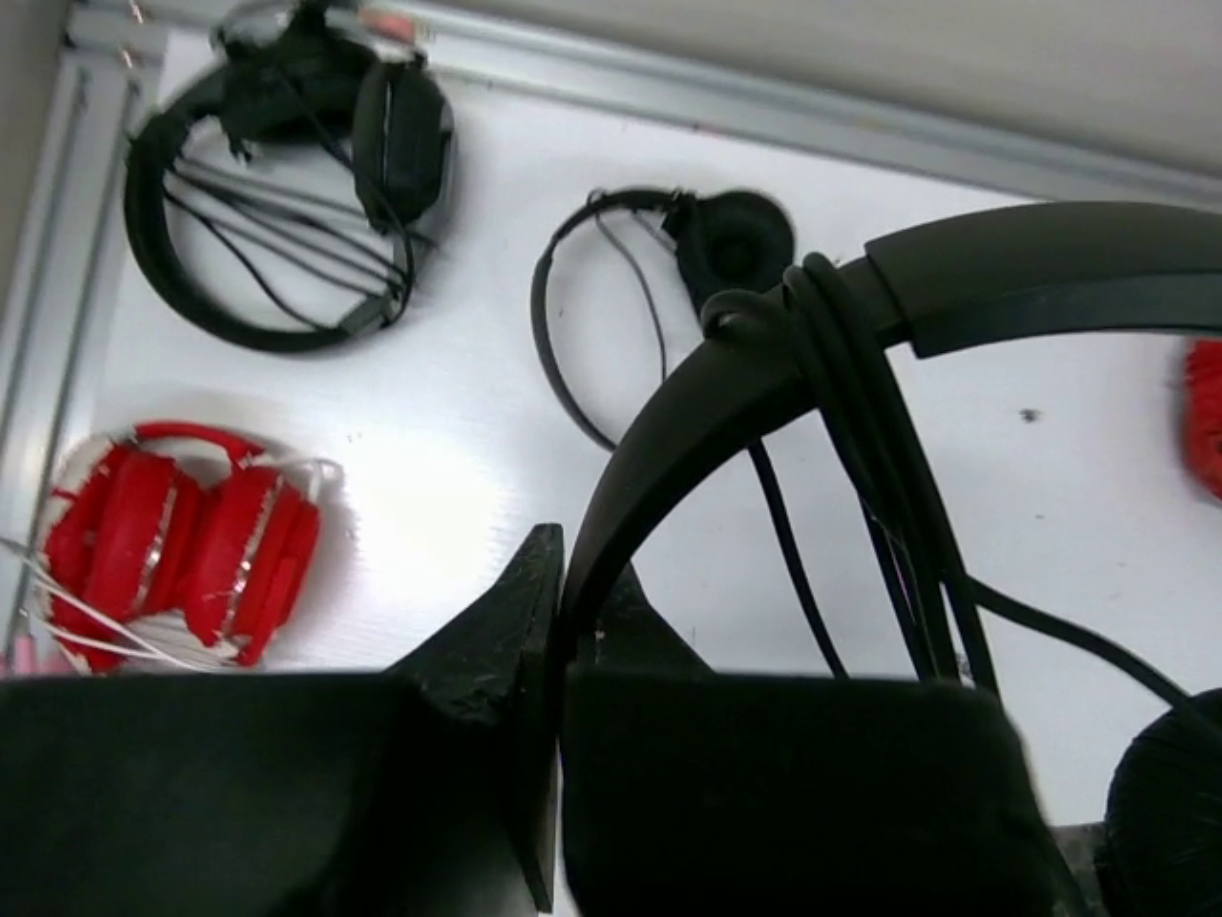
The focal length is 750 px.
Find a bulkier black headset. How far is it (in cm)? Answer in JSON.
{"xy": [308, 86], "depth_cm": 38.7}
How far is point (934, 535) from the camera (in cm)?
8.9
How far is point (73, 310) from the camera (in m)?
0.451
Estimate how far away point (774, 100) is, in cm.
49.4
